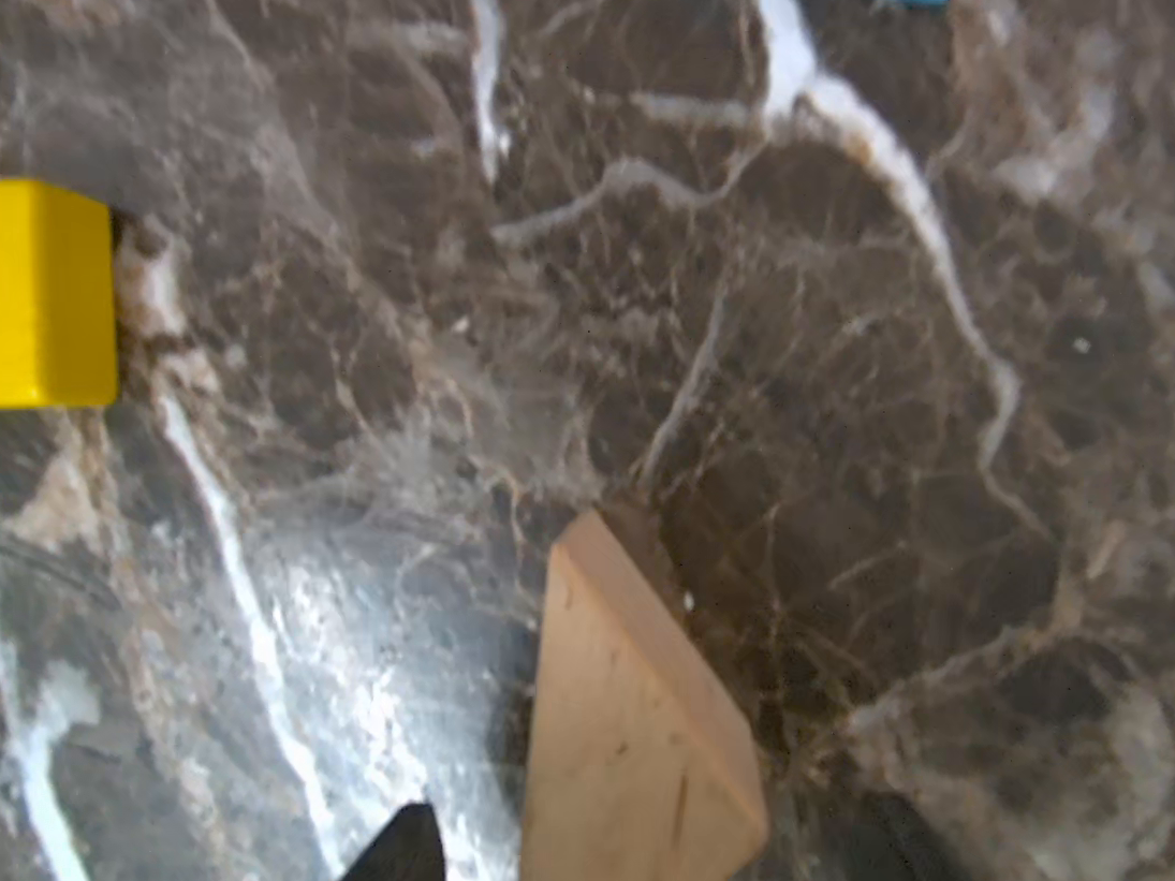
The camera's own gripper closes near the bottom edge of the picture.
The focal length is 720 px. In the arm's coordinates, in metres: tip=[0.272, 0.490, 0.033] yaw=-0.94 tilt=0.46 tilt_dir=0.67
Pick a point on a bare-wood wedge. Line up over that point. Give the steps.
Bare-wood wedge: pixel (629, 734)
Where the gripper would land: (656, 837)
Offset right in the image ≈ -0.003 m
Offset up in the image ≈ 0.018 m
Image right, in the arm's axes = (cos(yaw), sin(yaw)) = (cos(-0.94), sin(-0.94)) = (0.590, -0.808)
Image up, in the arm's axes = (-sin(yaw), cos(yaw)) = (0.808, 0.590)
Move = offset right · image right + offset up · image up = -0.003 · (0.590, -0.808) + 0.018 · (0.808, 0.590) = (0.013, 0.013) m
New position = tip + move = (0.272, 0.490) + (0.013, 0.013) = (0.285, 0.503) m
Length of the move = √(0.013² + 0.013²) = 0.018 m
Lined up before moving (within 0.02 m)? 0.018 < 0.02, so yes
